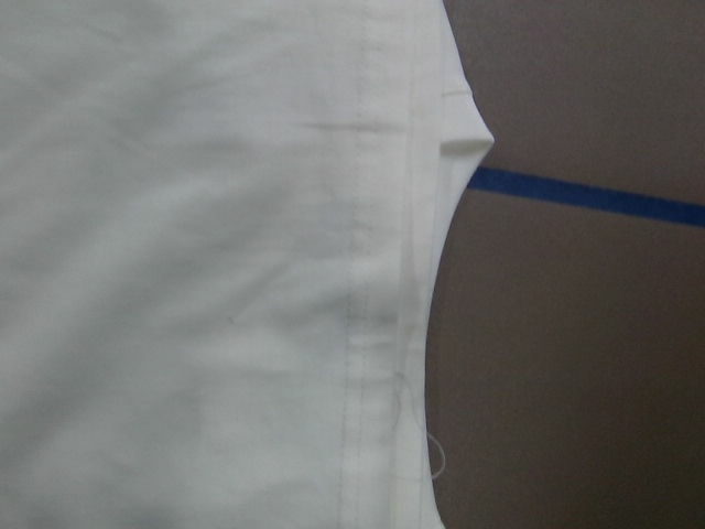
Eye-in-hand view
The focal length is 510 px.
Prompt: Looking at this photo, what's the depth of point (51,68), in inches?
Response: 7.0

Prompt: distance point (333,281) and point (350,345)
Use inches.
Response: 1.0

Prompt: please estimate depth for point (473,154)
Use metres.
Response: 0.208

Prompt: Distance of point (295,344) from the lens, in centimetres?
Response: 19.4

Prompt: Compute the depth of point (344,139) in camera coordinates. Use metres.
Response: 0.198

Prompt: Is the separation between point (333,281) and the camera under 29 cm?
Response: yes

